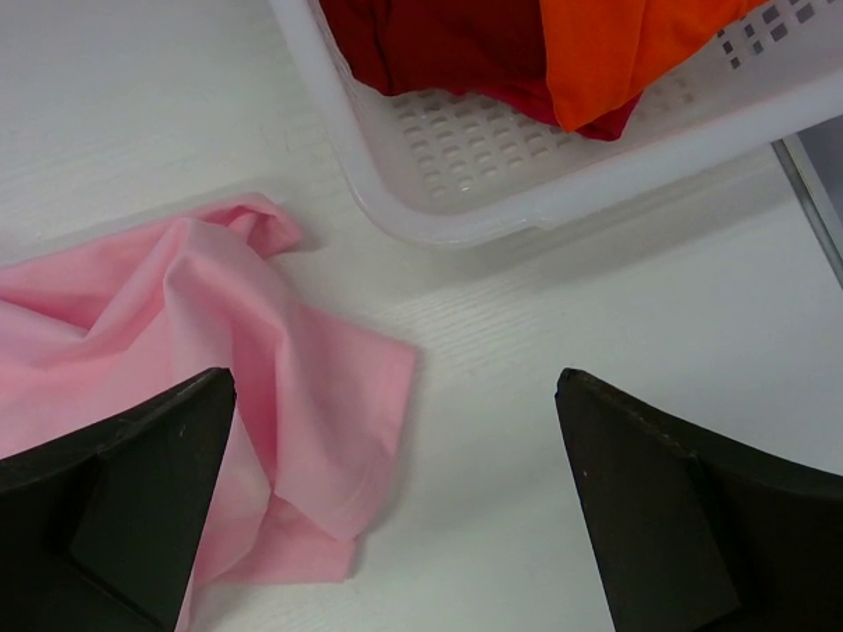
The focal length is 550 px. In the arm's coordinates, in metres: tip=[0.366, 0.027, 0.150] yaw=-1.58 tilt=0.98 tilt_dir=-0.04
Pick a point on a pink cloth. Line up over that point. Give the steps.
Pink cloth: at (67, 337)
Going straight down, the gripper lands at: (385, 377)
Gap right in the image ≈ -0.155 m
Gap up in the image ≈ 0.021 m
Image right, in the arm's axes = (cos(yaw), sin(yaw)) = (cos(-1.58), sin(-1.58)) = (-0.009, -1.000)
Image up, in the arm's axes = (-sin(yaw), cos(yaw)) = (1.000, -0.009)
Move = gap right × image right + gap up × image up = -0.155 × (-0.009, -1.000) + 0.021 × (1.000, -0.009) = (0.022, 0.155) m
New position = tip + move = (0.366, 0.027) + (0.022, 0.155) = (0.388, 0.182) m
Length of the move = √(0.022² + 0.155²) = 0.157 m
Lined up before moving (within 0.02 m)? 0.157 ≥ 0.02, so no
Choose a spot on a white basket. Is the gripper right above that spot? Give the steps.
White basket: at (450, 170)
Going straight down, the gripper lands at: (385, 377)
Gap right in the image ≈ 0.038 m
Gap up in the image ≈ 0.115 m
Image right, in the arm's axes = (cos(yaw), sin(yaw)) = (cos(-1.58), sin(-1.58)) = (-0.009, -1.000)
Image up, in the arm's axes = (-sin(yaw), cos(yaw)) = (1.000, -0.009)
Move = gap right × image right + gap up × image up = 0.038 × (-0.009, -1.000) + 0.115 × (1.000, -0.009) = (0.115, -0.039) m
New position = tip + move = (0.366, 0.027) + (0.115, -0.039) = (0.481, -0.012) m
Length of the move = √(0.115² + (-0.039)²) = 0.121 m
Lined up (within 0.02 m)? 0.121 ≥ 0.02, so no
